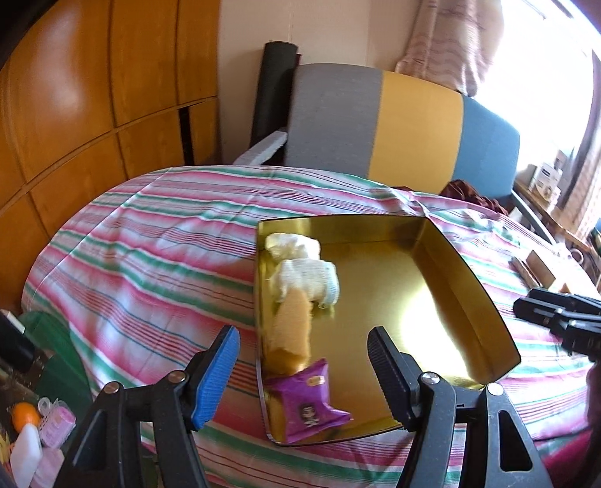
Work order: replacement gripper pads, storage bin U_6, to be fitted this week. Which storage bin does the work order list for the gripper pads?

The work order lists storage bin U_6.

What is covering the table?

A striped cloth in pink, white, green and blue covers it.

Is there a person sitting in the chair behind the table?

No, it's empty.

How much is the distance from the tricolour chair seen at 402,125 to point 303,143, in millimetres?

Somewhere around 433 millimeters.

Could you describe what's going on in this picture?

A shallow gold tray holding a few small items, including a purple packet, sits on a table with a striped cloth. Black gripper jaws reach in from the bottom and the right edge. Behind the table are a multicoloured chair back, curved wooden panelling and a bright window.

